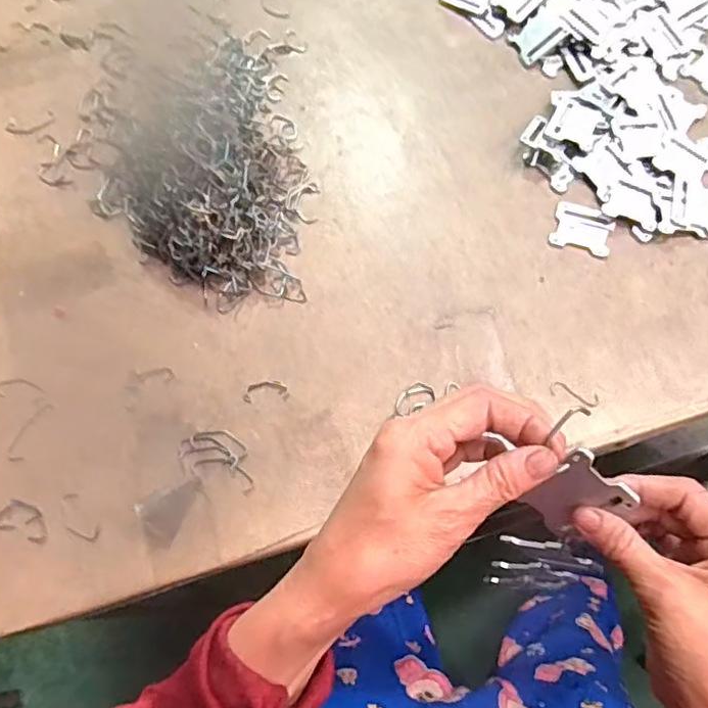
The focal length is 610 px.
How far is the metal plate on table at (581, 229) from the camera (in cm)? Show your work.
Opposite edges: (554, 212), (614, 228)
Real size ~ 5.3 cm
Size in the image = sqrt((614 - 554)**2 + (228 - 212)**2) = 62 px
Distance from the camera = focal length * real size / size in the image = 610 * 5.3 / 62 = 52.1 cm
